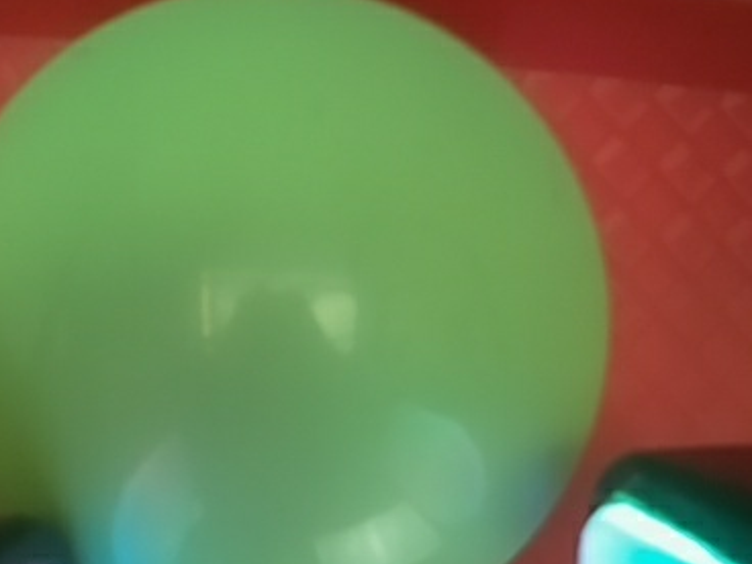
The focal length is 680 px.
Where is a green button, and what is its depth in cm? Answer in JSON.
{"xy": [264, 287], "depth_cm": 6.6}
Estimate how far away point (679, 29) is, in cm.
9.9
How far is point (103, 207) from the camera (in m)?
0.07
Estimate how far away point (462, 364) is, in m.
0.07
